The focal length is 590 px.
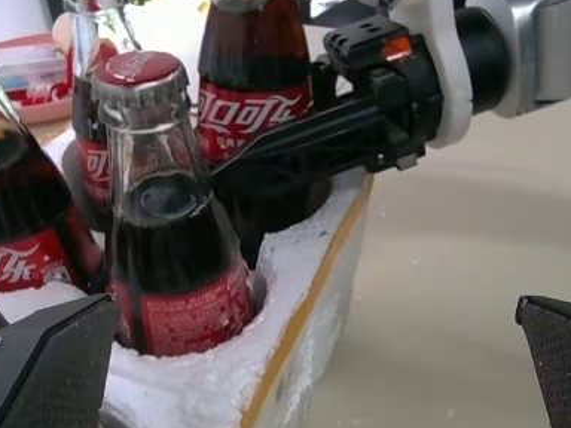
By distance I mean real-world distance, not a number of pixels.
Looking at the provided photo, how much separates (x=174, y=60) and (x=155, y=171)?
0.112ft

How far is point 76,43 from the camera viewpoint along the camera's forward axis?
27.2 cm

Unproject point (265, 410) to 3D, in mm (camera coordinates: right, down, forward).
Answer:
(-7, 68, 199)

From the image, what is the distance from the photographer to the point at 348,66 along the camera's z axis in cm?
25.0

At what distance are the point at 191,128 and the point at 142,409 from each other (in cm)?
9.1

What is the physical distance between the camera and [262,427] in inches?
7.89

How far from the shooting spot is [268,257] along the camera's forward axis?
9.44 inches

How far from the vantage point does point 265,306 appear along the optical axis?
21.7 centimetres

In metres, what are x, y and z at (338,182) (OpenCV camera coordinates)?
(0.024, -0.014, 0.277)

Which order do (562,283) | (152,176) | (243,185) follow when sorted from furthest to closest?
(562,283) > (243,185) > (152,176)

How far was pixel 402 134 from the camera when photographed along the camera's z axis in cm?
25.0

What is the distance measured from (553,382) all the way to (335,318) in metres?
0.20

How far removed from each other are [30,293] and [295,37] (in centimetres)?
14.6

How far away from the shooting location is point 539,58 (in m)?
0.26

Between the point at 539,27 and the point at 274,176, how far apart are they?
0.13 meters

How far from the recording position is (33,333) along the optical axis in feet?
0.25

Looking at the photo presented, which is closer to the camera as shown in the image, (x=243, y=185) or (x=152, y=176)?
(x=152, y=176)

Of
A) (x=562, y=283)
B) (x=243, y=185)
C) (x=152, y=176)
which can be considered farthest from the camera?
(x=562, y=283)

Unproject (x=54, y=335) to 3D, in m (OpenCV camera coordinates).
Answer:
(-0.031, 0.016, 0.076)

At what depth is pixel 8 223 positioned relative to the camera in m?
0.22

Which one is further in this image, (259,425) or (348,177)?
(348,177)

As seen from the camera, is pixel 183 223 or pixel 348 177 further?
pixel 348 177

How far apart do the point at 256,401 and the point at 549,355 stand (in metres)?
0.11
